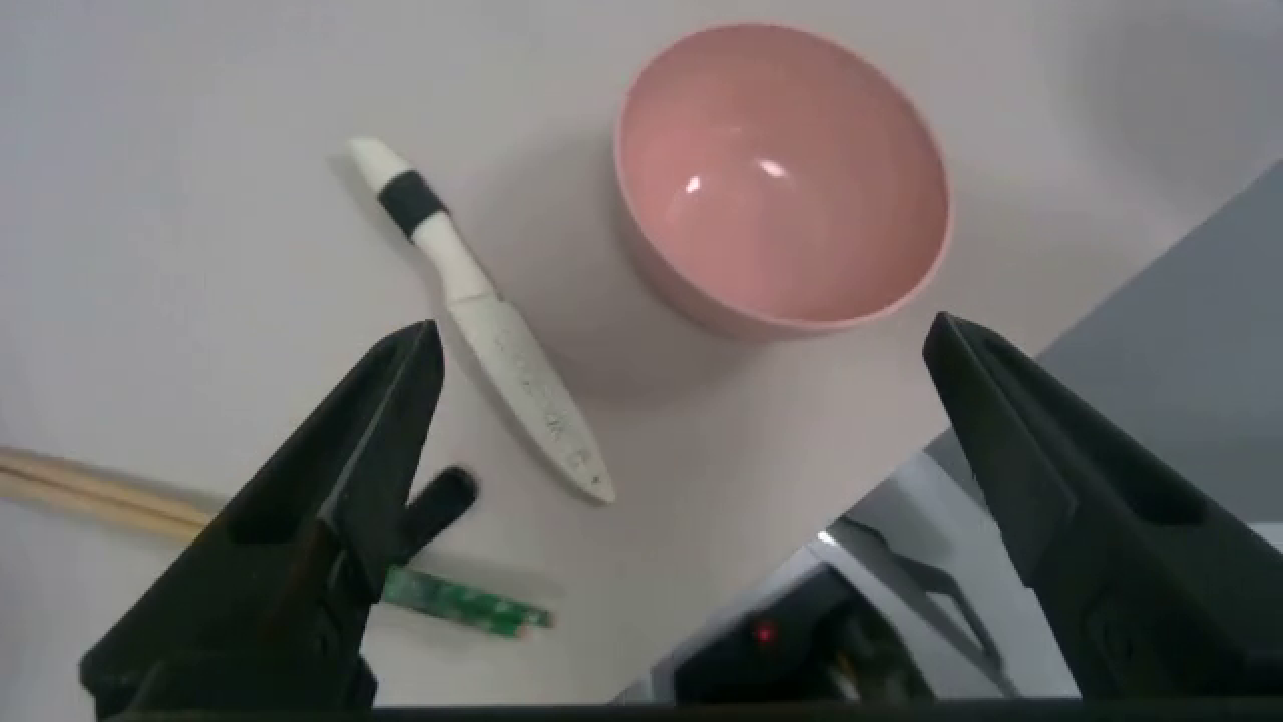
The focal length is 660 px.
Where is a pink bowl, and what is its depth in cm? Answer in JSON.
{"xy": [782, 167], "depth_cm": 33.8}
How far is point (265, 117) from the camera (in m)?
0.32
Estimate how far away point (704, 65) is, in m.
0.30
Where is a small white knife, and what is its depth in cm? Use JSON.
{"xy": [492, 323], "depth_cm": 29.3}
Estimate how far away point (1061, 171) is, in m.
0.42
